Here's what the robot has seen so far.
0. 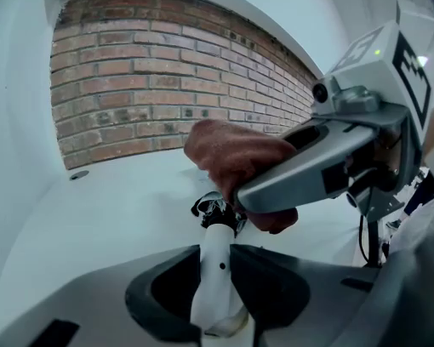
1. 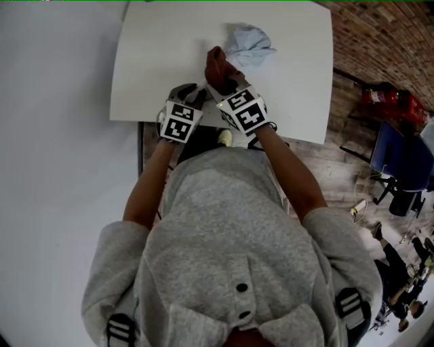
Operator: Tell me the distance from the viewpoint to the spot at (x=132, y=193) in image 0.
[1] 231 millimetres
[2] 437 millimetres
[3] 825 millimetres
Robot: [1] 231 millimetres
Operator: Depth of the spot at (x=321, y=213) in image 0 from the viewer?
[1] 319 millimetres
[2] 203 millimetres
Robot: [2] 203 millimetres
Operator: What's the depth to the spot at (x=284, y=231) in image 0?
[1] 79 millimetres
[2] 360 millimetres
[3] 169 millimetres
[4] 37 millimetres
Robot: [3] 169 millimetres
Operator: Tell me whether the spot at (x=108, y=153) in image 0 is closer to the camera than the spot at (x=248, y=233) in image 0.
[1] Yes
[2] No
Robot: [2] No
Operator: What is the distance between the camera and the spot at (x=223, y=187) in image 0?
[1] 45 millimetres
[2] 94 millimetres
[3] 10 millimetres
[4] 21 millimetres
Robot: [2] 94 millimetres
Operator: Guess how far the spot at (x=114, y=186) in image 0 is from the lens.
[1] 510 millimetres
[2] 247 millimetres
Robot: [2] 247 millimetres
